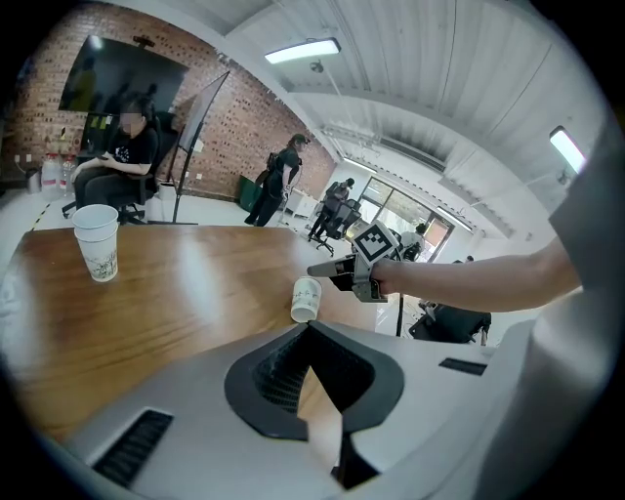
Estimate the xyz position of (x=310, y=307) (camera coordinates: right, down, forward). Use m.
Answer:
(0.003, 0.128, 0.289)

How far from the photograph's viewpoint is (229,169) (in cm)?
252.3

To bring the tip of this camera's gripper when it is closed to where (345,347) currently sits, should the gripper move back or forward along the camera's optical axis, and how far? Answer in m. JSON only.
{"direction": "back", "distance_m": 0.038}

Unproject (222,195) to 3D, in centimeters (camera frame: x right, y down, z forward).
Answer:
(-176.5, -101.0, 268.9)

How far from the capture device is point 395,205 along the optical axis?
176.89 inches

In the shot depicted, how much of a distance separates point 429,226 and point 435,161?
9.129 feet

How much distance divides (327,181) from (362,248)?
588.5 centimetres

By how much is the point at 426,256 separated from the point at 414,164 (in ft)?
10.63

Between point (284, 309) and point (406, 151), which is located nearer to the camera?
point (284, 309)

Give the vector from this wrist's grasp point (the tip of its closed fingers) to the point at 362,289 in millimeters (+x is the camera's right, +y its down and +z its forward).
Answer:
(101, 36, 168)

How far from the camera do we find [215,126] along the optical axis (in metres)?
1.81

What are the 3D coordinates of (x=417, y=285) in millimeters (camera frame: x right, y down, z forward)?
(206, 77, 237)

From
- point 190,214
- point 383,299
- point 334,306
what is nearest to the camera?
point 383,299

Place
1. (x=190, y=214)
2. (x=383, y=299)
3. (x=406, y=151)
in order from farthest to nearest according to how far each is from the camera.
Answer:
1. (x=406, y=151)
2. (x=190, y=214)
3. (x=383, y=299)

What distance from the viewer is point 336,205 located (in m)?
3.04

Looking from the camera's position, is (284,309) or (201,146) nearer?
(284,309)

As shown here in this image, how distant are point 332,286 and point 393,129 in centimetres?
341.2

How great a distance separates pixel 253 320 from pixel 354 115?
12.571 feet

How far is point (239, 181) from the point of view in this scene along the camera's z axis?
9.299ft

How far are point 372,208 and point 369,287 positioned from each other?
5.27 m

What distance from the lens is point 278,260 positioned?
1.600 ft

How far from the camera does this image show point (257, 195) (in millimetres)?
2729

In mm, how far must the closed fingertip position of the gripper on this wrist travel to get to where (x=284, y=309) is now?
233

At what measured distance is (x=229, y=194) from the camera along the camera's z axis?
2.84 m

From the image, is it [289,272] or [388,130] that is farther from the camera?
[388,130]

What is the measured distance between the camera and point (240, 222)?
233.4 cm

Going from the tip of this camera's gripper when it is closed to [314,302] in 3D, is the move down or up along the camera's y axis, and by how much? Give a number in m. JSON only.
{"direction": "down", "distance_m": 0.070}
